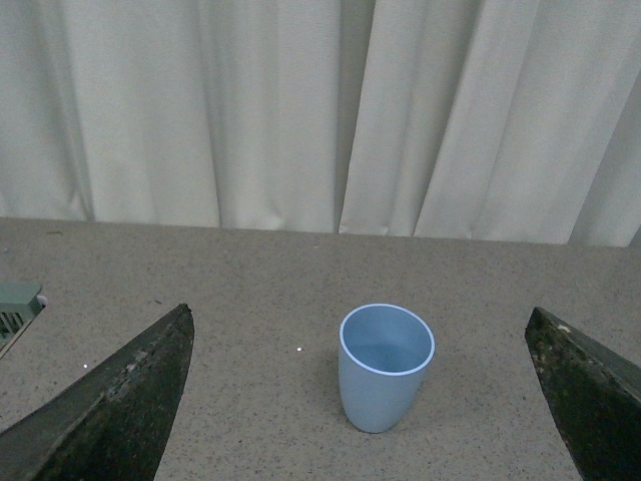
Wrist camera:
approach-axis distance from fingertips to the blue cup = 8 inches
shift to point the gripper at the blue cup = right: 2 inches, then down: 9 inches
